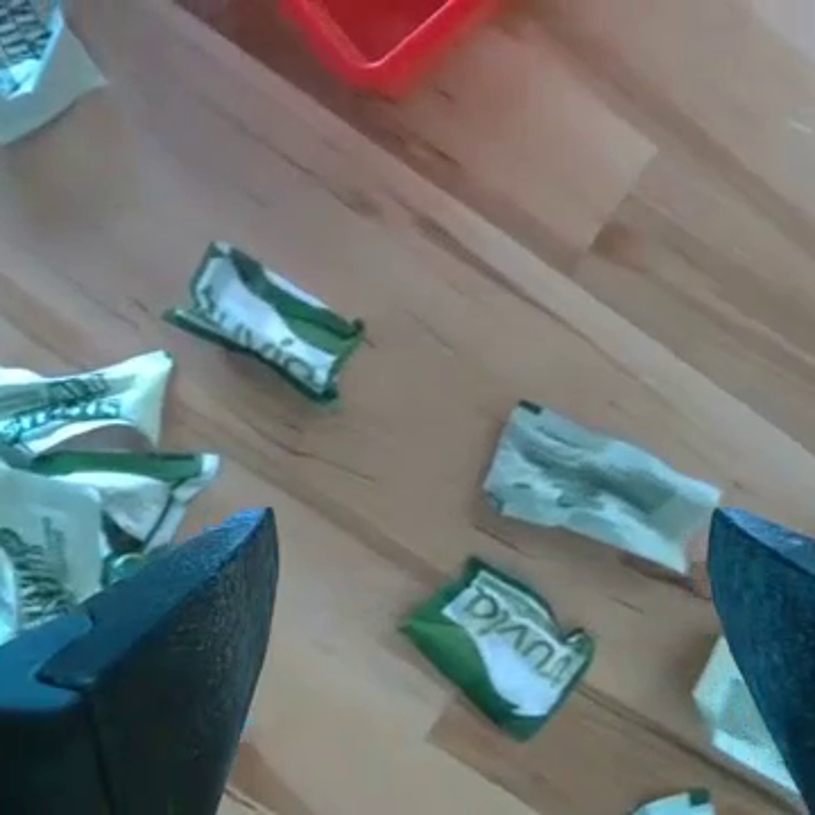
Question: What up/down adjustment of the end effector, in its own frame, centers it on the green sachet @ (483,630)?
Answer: down by 7.4 centimeters

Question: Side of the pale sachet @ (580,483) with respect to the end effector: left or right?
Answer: right

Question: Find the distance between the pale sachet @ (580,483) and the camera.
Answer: 20.5 centimeters

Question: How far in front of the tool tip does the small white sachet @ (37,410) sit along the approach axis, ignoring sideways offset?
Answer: 8.6 centimeters

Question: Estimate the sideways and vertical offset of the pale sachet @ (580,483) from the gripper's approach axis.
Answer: right by 3.1 centimeters, down by 3.5 centimeters

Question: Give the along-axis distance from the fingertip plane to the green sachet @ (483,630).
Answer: 7.5 centimeters

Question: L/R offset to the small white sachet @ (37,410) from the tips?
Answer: left by 11.5 centimeters

